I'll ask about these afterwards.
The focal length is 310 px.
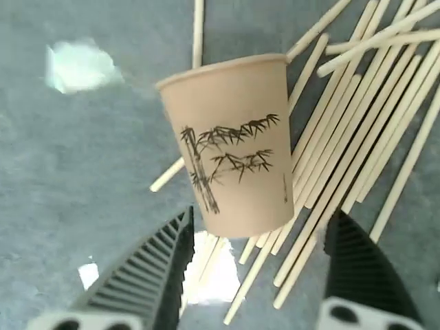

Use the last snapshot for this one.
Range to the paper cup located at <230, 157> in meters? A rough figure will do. Approximately 0.13 metres.
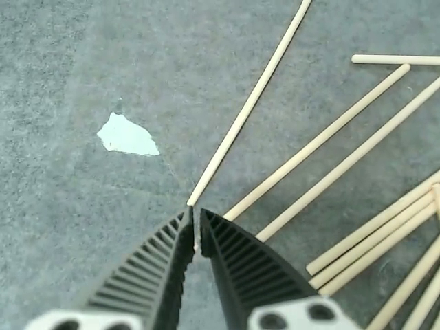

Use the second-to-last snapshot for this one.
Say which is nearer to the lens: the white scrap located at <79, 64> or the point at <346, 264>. Going with the point at <346, 264>.
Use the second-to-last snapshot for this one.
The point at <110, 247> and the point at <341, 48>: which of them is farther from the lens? The point at <110, 247> sits farther back.
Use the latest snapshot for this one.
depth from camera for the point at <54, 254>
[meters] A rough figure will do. Roughly 0.18 metres from the viewpoint.
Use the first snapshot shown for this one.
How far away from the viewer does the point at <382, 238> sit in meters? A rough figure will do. I'd estimate 0.21 metres.
